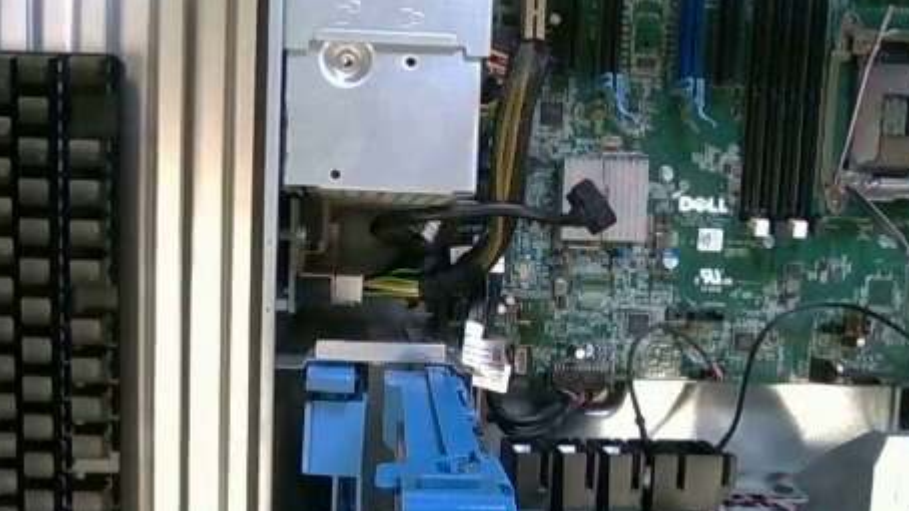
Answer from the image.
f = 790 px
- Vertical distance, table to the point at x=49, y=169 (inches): 1.2
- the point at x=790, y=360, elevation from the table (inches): 0.0
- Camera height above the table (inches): 16.5
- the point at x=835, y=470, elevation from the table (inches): 2.4
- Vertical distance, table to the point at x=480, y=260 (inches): 3.3
